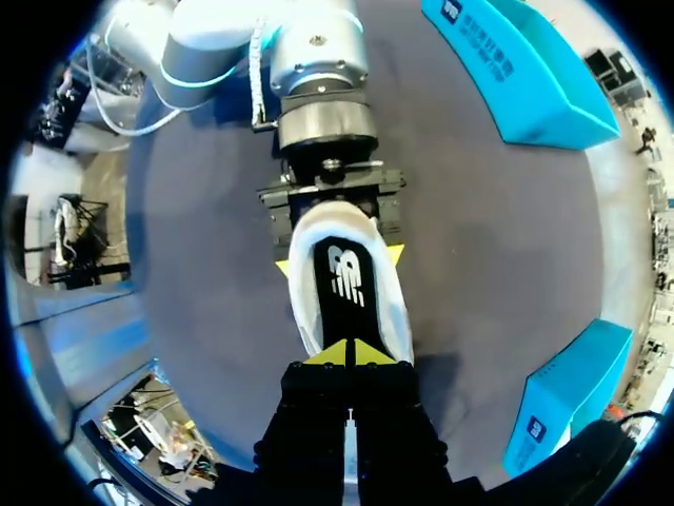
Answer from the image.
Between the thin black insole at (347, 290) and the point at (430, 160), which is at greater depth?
The point at (430, 160).
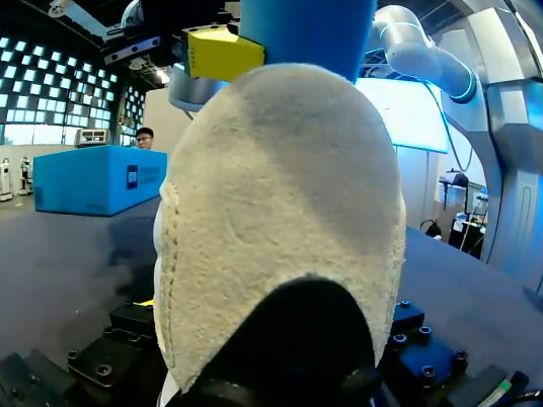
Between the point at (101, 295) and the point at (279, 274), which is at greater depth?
The point at (101, 295).
